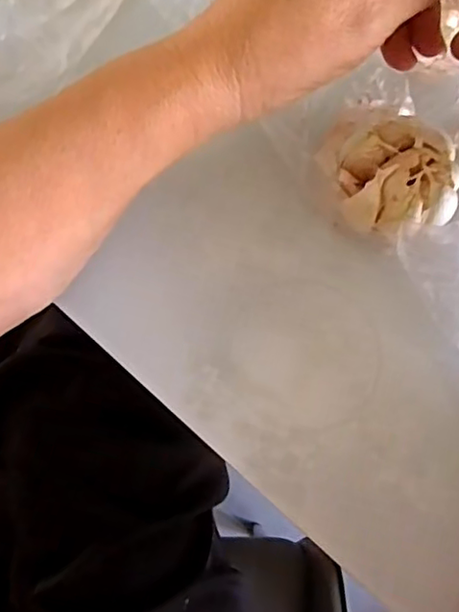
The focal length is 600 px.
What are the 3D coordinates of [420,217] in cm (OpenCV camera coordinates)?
(8.3, -3.8, 26.3)

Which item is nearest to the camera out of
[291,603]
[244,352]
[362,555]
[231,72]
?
[231,72]

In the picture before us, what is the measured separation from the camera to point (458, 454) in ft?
0.850

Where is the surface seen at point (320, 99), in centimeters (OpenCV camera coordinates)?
(4.5, -10.2, 30.0)

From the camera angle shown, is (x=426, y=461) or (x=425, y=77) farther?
(x=425, y=77)

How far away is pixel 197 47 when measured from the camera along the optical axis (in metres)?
0.222

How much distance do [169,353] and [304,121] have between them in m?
0.131

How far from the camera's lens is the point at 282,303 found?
27.8cm

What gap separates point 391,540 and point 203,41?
21.2cm

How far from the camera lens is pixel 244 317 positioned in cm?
27.7

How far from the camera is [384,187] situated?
0.261 metres

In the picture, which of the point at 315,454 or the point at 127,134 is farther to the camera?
the point at 315,454

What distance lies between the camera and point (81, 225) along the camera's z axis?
244mm

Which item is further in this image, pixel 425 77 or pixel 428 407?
pixel 425 77

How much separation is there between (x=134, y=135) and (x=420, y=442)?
175 millimetres

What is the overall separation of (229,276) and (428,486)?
5.07 inches

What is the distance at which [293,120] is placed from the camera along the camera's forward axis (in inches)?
11.63

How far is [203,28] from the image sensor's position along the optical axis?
223 mm

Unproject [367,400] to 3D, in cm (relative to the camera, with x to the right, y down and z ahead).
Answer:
(6.1, 4.2, 26.5)

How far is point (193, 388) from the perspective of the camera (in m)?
0.267

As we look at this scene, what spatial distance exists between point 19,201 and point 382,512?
7.72 inches

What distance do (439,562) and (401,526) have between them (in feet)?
0.070

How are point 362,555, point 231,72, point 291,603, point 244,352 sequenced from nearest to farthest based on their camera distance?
point 231,72, point 362,555, point 244,352, point 291,603
